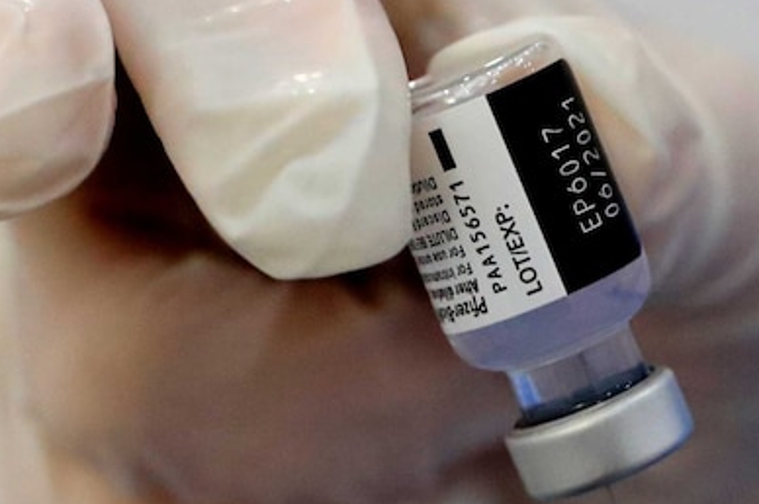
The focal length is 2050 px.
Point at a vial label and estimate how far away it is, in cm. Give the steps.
Pixel: (515, 204)
Edge pixels: (474, 329), (558, 61)
Size in pixels = sqrt((558 - 474)**2 + (329 - 61)**2) = 281 px
Actual size ~ 2.0 cm
Distance from the camera = focal length * actual size / size in pixels = 2050 * 2.0 / 281 = 14.6 cm
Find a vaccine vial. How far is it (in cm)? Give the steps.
Pixel: (538, 266)
Edge pixels: (476, 71), (609, 481)
Size in pixels = sqrt((609 - 476)**2 + (481 - 71)**2) = 431 px
Actual size ~ 3.1 cm
Distance from the camera = focal length * actual size / size in pixels = 2050 * 3.1 / 431 = 14.7 cm
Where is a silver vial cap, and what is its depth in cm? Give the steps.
Pixel: (603, 440)
Edge pixels: (521, 473), (685, 405)
Size in pixels = sqrt((685 - 521)**2 + (473 - 405)**2) = 178 px
Actual size ~ 1.3 cm
Distance from the camera = focal length * actual size / size in pixels = 2050 * 1.3 / 178 = 15.0 cm
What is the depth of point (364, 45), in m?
0.147
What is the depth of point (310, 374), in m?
0.179
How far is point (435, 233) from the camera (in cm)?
15.0
